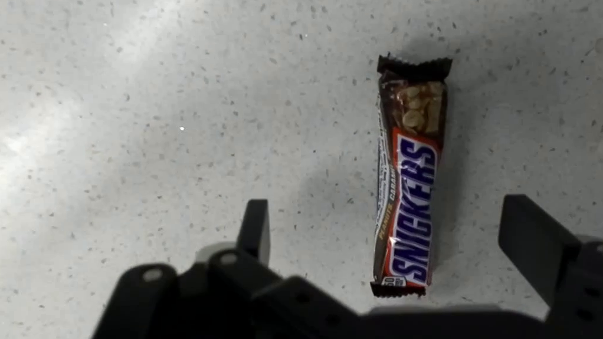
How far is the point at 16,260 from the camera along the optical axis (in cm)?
25.1

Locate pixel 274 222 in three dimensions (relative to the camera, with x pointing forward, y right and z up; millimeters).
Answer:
(239, -15, -29)

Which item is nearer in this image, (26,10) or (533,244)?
(533,244)

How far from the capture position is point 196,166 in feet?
0.758

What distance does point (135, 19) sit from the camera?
209 millimetres

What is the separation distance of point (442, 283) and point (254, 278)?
0.576 feet

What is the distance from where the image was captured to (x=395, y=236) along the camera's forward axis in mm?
213

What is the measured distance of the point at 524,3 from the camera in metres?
0.203

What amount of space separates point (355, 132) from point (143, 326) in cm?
15.6

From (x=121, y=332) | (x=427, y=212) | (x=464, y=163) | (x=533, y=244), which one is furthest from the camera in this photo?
(x=464, y=163)

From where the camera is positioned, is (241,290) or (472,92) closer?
(241,290)

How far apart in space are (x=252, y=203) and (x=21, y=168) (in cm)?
15.6

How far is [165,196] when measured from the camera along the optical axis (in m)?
0.236

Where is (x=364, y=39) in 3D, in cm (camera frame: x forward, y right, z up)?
(20.9, 3.1, 6.4)

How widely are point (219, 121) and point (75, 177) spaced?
0.086m

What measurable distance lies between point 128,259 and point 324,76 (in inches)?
5.98

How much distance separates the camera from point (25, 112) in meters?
0.225

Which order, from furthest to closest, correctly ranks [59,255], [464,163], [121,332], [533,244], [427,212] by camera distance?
[59,255], [464,163], [427,212], [533,244], [121,332]

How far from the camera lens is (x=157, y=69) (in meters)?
0.216

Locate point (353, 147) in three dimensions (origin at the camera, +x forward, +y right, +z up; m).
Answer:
(0.225, 0.027, 0.012)

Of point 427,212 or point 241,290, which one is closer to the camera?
point 241,290

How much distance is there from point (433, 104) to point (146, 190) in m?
0.156

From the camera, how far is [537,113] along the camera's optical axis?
0.713 feet
